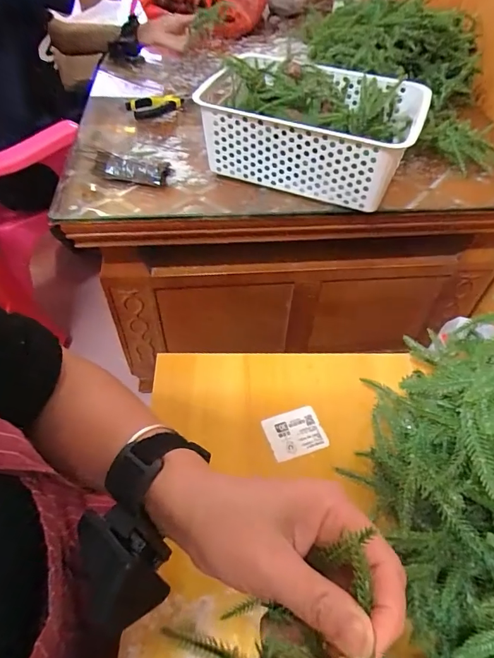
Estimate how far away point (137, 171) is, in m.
0.650
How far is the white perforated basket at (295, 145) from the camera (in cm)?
66.1
